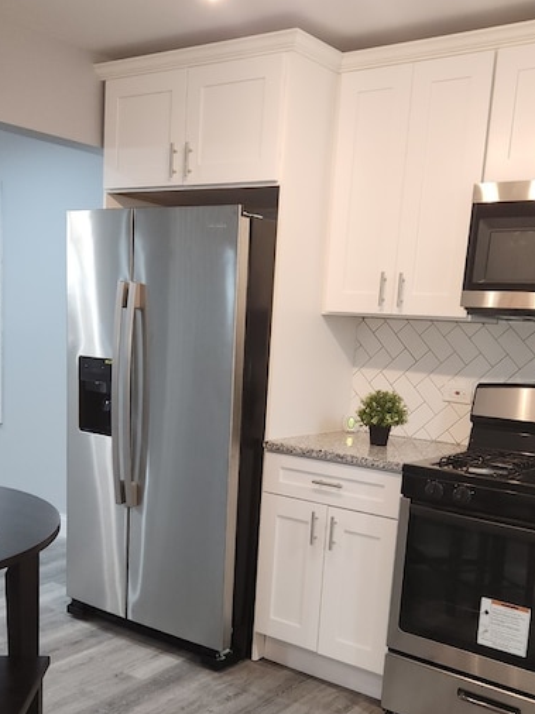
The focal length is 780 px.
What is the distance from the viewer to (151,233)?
3063 millimetres

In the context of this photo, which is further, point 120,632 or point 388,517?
point 120,632

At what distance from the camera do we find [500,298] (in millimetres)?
2699

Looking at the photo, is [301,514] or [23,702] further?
[301,514]

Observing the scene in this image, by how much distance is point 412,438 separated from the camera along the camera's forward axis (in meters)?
3.29

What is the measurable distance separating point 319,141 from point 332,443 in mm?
1177

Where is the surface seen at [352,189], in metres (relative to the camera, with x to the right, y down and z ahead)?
(0.33, -0.65, 3.17)

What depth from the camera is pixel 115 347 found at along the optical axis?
125 inches

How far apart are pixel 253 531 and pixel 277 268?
1.03 metres

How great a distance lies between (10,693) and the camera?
1.45 metres

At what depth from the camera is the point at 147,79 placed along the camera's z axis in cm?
337

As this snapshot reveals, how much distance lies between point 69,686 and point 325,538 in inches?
43.5

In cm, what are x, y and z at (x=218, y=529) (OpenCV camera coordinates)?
(-19, 67, 295)

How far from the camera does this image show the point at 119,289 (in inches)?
124

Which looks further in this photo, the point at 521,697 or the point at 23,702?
the point at 521,697

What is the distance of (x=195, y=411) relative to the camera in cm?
299

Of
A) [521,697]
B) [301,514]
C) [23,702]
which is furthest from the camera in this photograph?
[301,514]

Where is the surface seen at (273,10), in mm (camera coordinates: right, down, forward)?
(19, -1210, 2911)

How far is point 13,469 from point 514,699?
3452mm

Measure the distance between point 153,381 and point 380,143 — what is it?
1.27 m

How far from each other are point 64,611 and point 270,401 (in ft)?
4.77

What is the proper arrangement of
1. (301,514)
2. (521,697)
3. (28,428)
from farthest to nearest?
(28,428), (301,514), (521,697)

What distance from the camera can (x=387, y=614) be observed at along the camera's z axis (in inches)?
107
